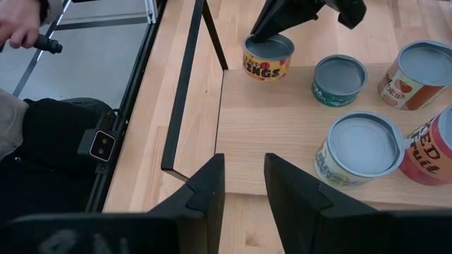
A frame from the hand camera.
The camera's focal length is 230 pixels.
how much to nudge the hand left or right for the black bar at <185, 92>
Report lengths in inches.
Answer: 1.9 inches left to line up with the black bar at <185, 92>.
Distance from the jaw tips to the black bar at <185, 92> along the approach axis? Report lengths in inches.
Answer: 4.5 inches more.
